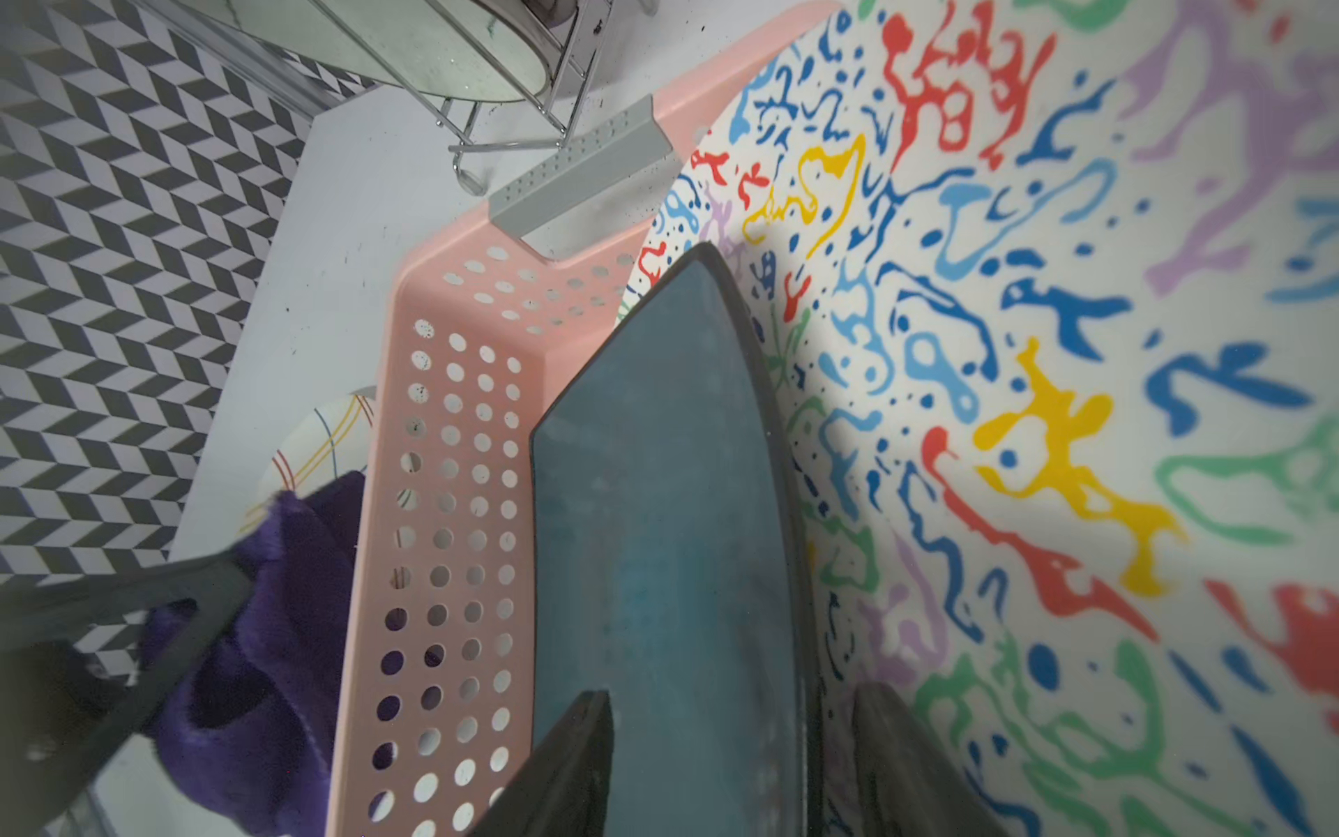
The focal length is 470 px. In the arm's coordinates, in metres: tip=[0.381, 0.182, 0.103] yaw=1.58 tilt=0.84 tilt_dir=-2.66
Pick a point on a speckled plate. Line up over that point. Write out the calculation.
Speckled plate: at (1086, 364)
Spot straight below the gripper: (803, 646)
Gap right in the picture ≈ 0.068 m
Gap up in the picture ≈ 0.051 m
Picture right, in the arm's axes = (cos(yaw), sin(yaw)) = (cos(1.58), sin(1.58)) = (-0.009, 1.000)
Picture up, in the arm's axes = (-sin(yaw), cos(yaw)) = (-1.000, -0.009)
Move = gap right × picture right + gap up × picture up = 0.068 × (-0.009, 1.000) + 0.051 × (-1.000, -0.009) = (-0.052, 0.068) m
Goal = tip + move = (0.381, 0.182) + (-0.052, 0.068) = (0.329, 0.250) m
Length of the move = √((-0.052)² + 0.068²) = 0.086 m
Lined up before moving (within 0.02 m)? 0.086 ≥ 0.02, so no
